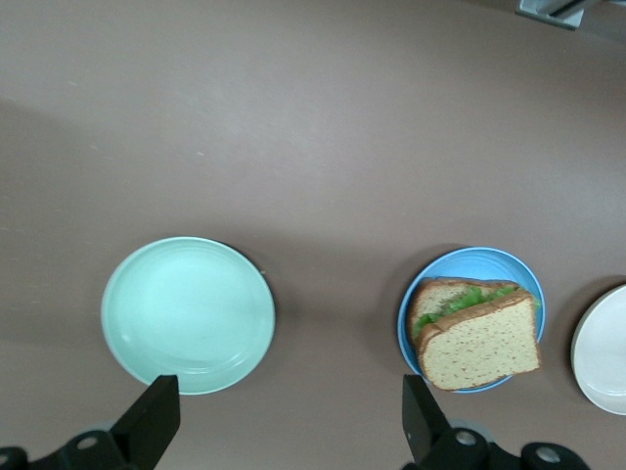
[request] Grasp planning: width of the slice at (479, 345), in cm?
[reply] Something like 14.1 cm.
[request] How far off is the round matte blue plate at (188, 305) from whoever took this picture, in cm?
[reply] Roughly 47.0 cm.
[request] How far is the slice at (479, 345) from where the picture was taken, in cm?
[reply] Around 44.8 cm.
